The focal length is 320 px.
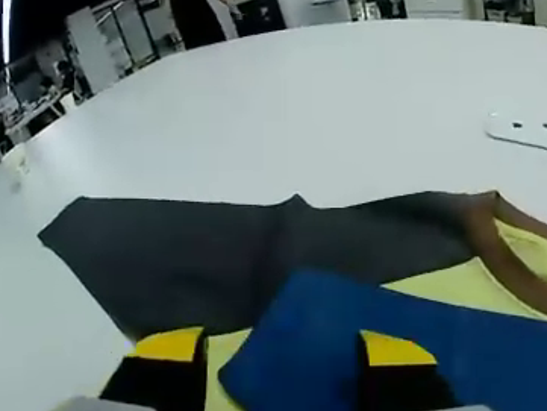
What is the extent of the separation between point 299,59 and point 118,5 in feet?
18.758

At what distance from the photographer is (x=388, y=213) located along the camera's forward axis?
20.0 cm

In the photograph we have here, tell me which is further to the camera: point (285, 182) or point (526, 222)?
point (285, 182)

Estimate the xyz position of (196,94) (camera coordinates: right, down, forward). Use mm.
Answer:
(-155, -220, 600)

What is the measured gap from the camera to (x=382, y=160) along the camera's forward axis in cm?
25.9

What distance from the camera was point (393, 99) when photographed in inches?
13.51

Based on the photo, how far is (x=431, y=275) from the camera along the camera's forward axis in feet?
0.512

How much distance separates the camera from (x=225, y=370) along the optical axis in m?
0.144

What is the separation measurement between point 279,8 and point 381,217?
95.30 inches

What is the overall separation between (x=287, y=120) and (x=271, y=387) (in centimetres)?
30.4

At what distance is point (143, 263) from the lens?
0.772ft

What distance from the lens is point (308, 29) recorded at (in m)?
0.894

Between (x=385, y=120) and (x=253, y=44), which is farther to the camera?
(x=253, y=44)

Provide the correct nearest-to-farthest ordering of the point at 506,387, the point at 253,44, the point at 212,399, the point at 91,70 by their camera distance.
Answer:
the point at 506,387
the point at 212,399
the point at 253,44
the point at 91,70

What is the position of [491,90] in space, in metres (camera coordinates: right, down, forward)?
(0.262, -0.134, 0.301)

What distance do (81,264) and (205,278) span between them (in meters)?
0.145

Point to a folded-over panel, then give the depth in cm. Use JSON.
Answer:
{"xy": [500, 379], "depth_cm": 9.7}

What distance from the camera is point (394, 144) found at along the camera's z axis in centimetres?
27.1
